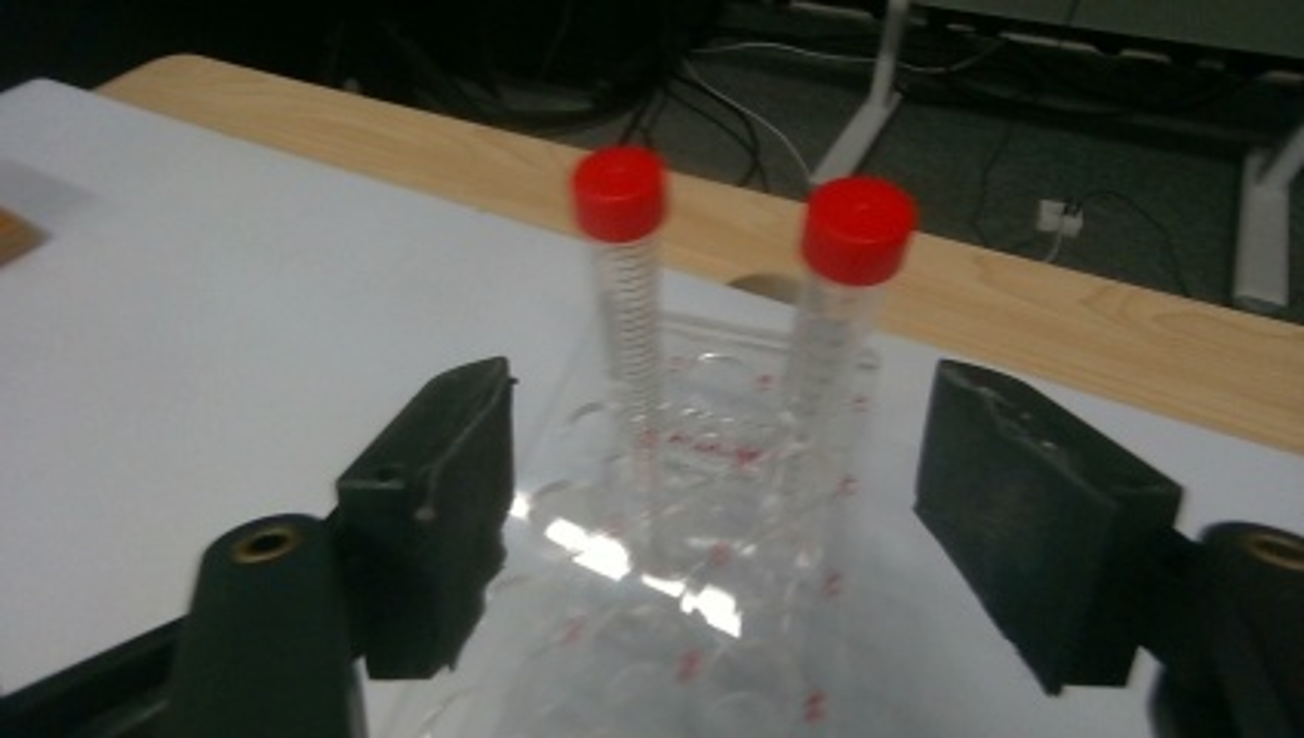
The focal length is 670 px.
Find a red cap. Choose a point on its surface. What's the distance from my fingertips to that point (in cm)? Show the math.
Where the fingertips would meet: at (703, 407), depth: about 11.2 cm
Red cap: at (862, 207), depth: about 12.7 cm
Forward = object depth - fingertip depth = 12.7 - 11.2 = 1.5 cm
Right of the fingertips: about 3.1 cm
Down from the fingertips: about -3.7 cm
Straight-line distance = sqrt(forward^2 + right^2 + down^2) = sqrt(1.5^2 + 3.1^2 + (-3.7)^2) = 5.1 cm
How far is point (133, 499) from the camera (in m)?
0.243
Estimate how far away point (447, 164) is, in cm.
41.5
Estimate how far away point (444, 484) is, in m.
0.071
